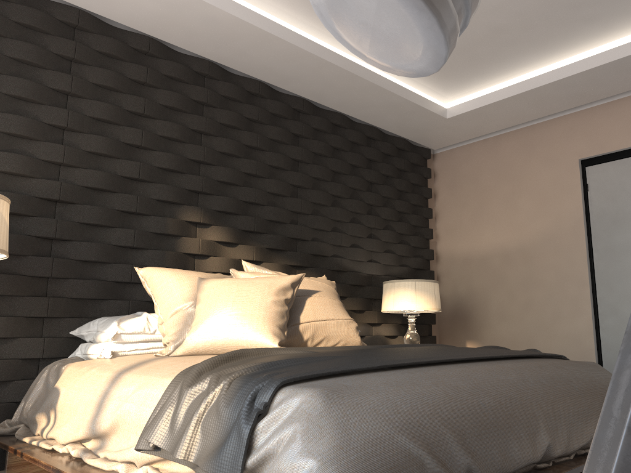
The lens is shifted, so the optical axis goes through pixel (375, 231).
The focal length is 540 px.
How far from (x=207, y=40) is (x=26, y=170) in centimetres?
130

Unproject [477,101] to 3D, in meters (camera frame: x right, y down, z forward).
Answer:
(0.83, -1.05, 4.39)

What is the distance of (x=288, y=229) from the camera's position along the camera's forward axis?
390 centimetres

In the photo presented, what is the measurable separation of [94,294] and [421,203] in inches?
117

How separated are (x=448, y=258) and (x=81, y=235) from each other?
127 inches

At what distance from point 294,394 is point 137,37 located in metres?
2.75

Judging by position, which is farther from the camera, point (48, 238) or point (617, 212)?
point (617, 212)

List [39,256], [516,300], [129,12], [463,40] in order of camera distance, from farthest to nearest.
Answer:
[516,300]
[463,40]
[129,12]
[39,256]

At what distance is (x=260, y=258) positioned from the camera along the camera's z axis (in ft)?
12.1

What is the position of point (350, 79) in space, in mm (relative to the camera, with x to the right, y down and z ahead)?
(-177, -1085, 3882)

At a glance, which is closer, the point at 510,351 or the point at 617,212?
the point at 510,351

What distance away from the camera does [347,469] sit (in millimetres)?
1144

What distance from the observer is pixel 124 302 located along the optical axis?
9.75 feet

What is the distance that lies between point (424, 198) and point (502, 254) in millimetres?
912

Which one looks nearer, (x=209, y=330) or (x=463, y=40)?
(x=209, y=330)

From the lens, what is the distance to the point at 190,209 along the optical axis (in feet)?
11.0

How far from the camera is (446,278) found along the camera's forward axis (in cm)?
516

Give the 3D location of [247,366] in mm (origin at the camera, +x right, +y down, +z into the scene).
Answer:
(-389, 412, 1647)

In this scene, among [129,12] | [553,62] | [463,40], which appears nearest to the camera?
[129,12]

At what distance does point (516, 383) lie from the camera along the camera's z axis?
1807 mm

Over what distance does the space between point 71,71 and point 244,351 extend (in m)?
2.11

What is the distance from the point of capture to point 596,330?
4157 mm

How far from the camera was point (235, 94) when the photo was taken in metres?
3.69
